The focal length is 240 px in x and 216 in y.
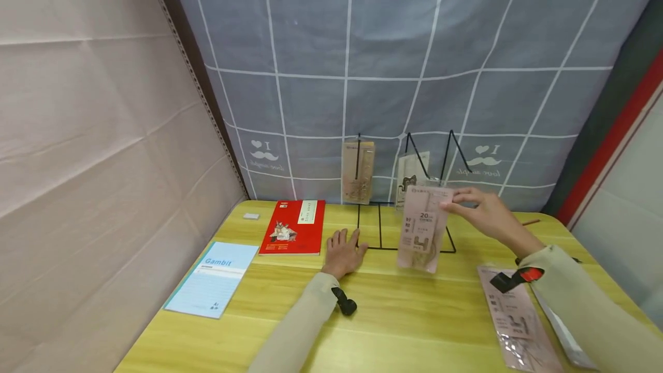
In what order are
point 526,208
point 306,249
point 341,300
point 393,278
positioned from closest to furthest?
point 341,300
point 393,278
point 306,249
point 526,208

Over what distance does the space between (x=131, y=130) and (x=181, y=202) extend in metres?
0.228

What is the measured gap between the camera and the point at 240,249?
0.671 metres

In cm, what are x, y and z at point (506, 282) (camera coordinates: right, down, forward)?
(26.4, 16.3, 36.6)

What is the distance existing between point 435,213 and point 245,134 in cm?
54.6

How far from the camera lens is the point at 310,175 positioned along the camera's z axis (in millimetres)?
743

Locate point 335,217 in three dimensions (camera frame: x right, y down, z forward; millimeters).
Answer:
(8, 111, 752)

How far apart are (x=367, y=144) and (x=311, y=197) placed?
297 millimetres

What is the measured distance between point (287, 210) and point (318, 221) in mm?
119

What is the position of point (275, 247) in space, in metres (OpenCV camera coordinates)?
(-0.158, 0.189, 0.666)

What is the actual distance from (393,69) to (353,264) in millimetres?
483

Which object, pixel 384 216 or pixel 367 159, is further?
pixel 384 216

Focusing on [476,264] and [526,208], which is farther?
[526,208]

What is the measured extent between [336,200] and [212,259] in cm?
41.0

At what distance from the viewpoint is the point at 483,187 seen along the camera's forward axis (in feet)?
2.324

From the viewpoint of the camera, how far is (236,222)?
767 millimetres

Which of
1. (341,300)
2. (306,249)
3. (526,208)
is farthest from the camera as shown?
(526,208)

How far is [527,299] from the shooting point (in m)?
0.493

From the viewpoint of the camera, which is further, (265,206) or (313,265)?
(265,206)

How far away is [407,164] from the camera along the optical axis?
1.894 ft

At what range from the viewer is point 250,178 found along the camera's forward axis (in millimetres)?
820

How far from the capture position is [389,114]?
0.580 meters

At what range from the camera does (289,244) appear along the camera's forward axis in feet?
2.203
